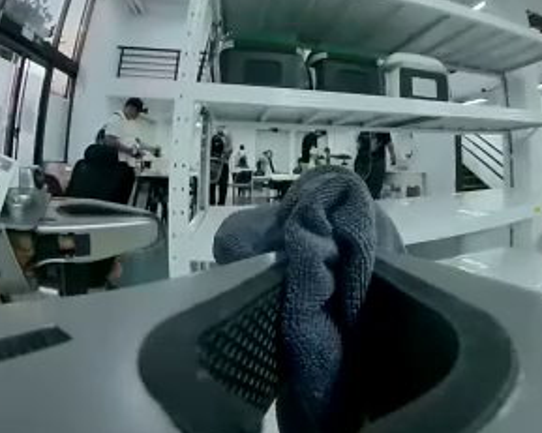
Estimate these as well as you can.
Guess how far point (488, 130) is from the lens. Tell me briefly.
The depth of point (488, 130) is 1.44 m.

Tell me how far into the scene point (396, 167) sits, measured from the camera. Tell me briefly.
The camera sees point (396, 167) at a depth of 4.30 m.

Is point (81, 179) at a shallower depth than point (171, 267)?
no

